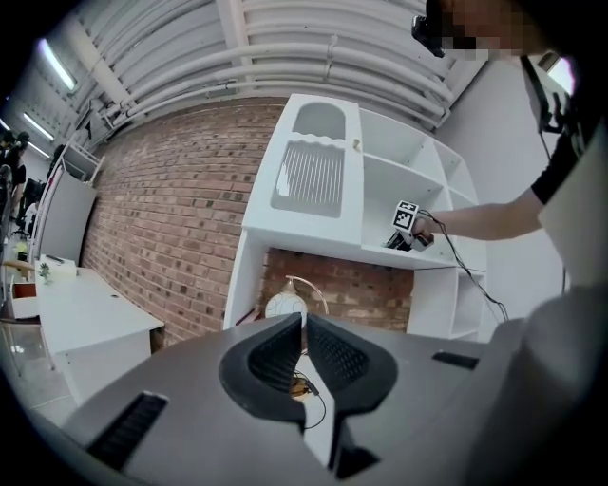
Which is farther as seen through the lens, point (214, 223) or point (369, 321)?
point (214, 223)

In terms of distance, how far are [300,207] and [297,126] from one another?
332 mm

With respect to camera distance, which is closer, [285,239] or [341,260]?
[285,239]

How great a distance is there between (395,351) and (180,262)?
2.951 ft

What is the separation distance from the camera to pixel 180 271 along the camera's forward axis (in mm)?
614

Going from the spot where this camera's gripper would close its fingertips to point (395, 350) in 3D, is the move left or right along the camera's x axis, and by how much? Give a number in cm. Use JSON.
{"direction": "right", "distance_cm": 3.4}

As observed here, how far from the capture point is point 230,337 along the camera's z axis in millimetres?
65

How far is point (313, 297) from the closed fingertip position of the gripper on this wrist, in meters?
0.549

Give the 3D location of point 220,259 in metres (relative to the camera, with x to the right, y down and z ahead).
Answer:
(-0.398, 0.081, 0.638)

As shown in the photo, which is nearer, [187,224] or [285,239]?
[285,239]

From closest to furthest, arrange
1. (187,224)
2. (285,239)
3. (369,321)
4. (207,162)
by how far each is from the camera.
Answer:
(285,239) → (369,321) → (187,224) → (207,162)

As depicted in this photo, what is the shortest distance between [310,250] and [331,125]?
0.470 meters

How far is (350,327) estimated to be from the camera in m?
0.080

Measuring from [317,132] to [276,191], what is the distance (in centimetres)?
28.0

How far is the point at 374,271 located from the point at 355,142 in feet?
1.838

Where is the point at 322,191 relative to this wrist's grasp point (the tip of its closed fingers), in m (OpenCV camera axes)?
(0.044, -0.193, 0.261)

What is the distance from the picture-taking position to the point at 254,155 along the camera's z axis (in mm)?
765

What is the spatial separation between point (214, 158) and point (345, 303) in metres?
1.131

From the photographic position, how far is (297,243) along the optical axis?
17.42 inches

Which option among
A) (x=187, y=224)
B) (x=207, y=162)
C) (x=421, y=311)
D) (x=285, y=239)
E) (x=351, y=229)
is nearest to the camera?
(x=351, y=229)

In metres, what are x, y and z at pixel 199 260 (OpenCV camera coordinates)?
(-0.520, 0.090, 0.631)

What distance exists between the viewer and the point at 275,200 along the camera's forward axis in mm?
363

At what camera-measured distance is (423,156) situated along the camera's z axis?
1.776ft

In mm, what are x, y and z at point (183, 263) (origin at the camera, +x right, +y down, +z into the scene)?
(-627, 108, 624)

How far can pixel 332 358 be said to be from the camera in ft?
0.255

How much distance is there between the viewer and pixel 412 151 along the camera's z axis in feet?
1.961

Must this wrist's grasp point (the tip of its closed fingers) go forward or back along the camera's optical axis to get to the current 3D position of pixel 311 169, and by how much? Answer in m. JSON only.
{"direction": "forward", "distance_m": 0.276}
